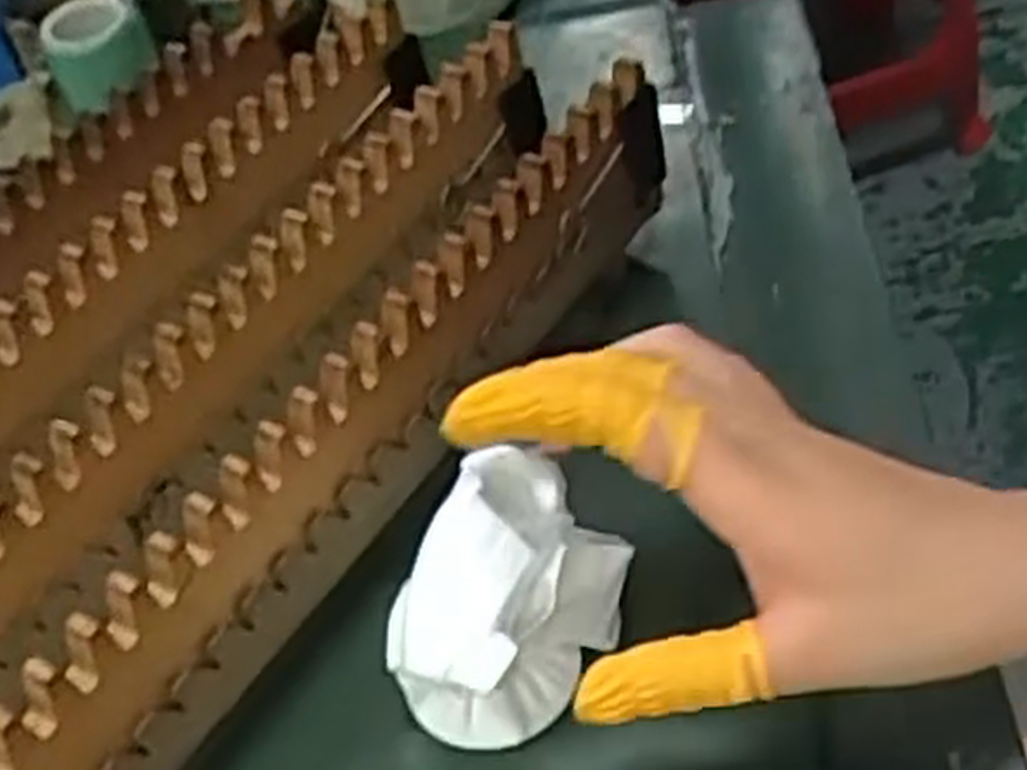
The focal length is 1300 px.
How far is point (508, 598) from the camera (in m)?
0.35
